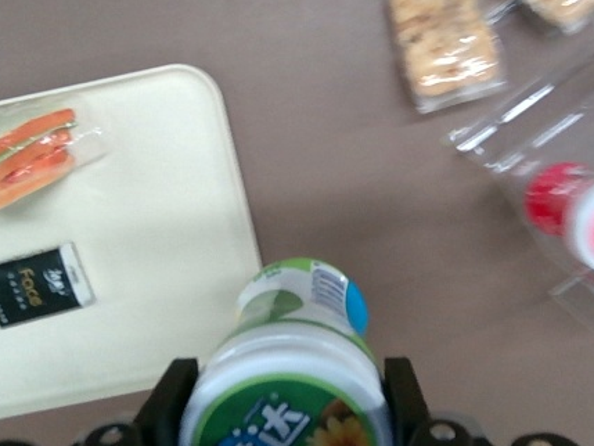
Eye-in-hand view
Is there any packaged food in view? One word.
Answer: Yes
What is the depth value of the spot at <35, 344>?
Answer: Approx. 49.1 centimetres.
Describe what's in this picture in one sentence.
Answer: A black gripper is around a white bottle with a green label on a brown surface, with a cream tray holding two small items at left and wrapped crackers and a clear plastic container at right.
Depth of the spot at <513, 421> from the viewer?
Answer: Approx. 49.8 centimetres.
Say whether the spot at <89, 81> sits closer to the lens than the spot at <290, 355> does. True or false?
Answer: False.
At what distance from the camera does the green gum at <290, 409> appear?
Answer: Approx. 13.1 centimetres.
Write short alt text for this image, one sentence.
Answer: Wrist-camera view of a gripper at a white and green bottle beside a cream tray and packaged snacks.
